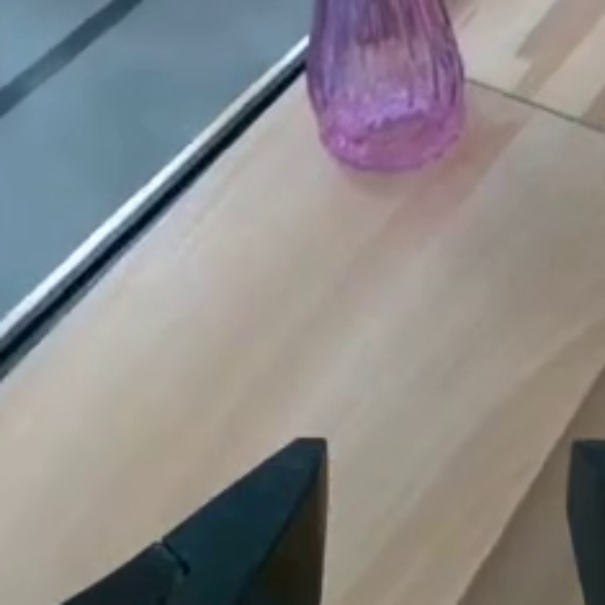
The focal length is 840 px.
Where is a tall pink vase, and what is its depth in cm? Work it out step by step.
Pixel: (387, 65)
Edges: (315, 15), (446, 15)
Span in the image = 446 − 315 = 131 px
True span ≈ 5.2 cm
Distance from the camera = focal length × true span ÷ span in the image = 840 × 5.2 ÷ 131 = 33.3 cm
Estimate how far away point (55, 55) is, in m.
1.868
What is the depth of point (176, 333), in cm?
33.4
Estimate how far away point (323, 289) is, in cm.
33.7
